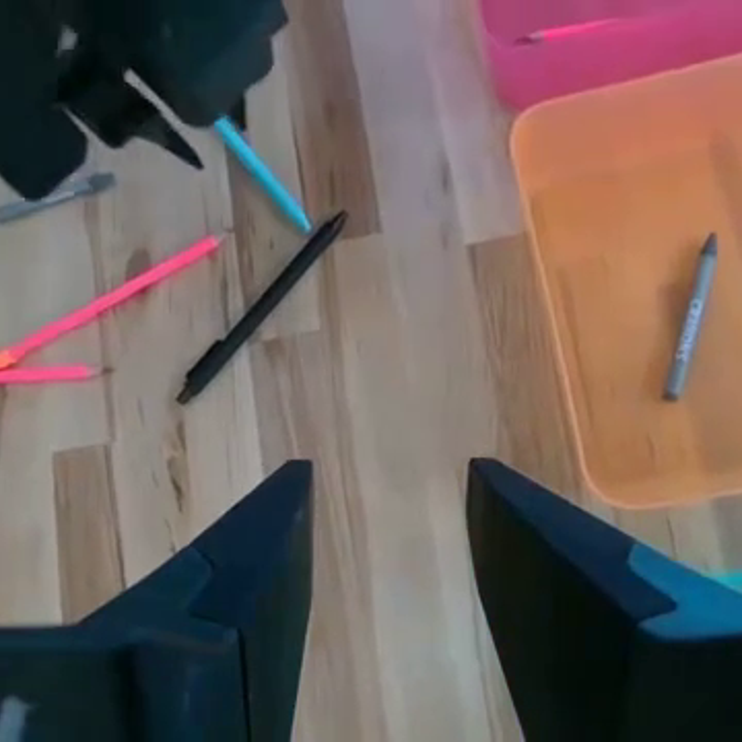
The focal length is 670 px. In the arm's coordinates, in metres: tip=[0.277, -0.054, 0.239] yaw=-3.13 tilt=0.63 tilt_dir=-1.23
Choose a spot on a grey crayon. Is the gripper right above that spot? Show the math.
Grey crayon: at (691, 320)
Spot straight below the gripper: (469, 515)
Offset right in the image ≈ 0.114 m
Offset up in the image ≈ 0.095 m
Image right, in the arm's axes = (cos(yaw), sin(yaw)) = (cos(-3.13), sin(-3.13)) = (-1.000, -0.012)
Image up, in the arm's axes = (-sin(yaw), cos(yaw)) = (0.012, -1.000)
Move = offset right * image right + offset up * image up = 0.114 * (-1.000, -0.012) + 0.095 * (0.012, -1.000) = (-0.113, -0.096) m
New position = tip + move = (0.277, -0.054) + (-0.113, -0.096) = (0.164, -0.150) m
Length of the move = sqrt((-0.113)^2 + (-0.096)^2) = 0.148 m
Lined up (within 0.02 m)? 0.148 >= 0.02, so no
